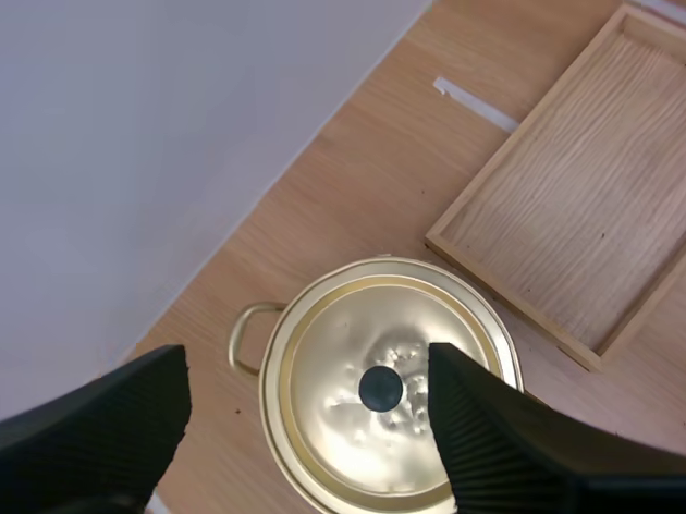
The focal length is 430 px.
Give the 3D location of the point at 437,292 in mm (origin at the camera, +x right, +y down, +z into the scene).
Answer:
(63, 23, 280)

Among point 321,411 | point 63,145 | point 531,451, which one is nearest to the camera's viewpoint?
point 531,451

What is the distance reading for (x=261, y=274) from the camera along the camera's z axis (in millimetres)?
388

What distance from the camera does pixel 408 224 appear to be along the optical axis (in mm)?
369

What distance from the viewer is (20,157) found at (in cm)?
20.6

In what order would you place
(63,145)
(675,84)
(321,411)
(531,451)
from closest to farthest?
1. (531,451)
2. (63,145)
3. (321,411)
4. (675,84)

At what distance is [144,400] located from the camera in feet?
0.307

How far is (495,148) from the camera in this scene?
0.366 meters

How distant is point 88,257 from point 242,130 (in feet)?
0.456

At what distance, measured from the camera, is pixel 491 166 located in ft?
1.113

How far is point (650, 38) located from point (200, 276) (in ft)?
1.455

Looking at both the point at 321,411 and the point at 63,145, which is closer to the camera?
the point at 63,145

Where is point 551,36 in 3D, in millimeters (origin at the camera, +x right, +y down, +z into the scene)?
(190, -202, 377)

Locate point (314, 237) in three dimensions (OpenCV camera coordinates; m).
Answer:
(-0.026, -0.017, 0.385)

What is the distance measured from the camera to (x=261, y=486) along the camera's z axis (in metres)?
0.347

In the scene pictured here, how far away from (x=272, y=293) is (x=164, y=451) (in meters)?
0.279

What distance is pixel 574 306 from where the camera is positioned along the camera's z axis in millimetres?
318

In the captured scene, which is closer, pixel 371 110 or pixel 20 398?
pixel 20 398

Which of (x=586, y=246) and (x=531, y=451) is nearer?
(x=531, y=451)

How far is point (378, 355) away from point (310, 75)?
0.744 ft

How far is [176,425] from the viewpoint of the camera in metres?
0.110

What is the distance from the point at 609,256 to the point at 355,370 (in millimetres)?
215

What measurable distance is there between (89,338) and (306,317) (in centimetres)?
18.4
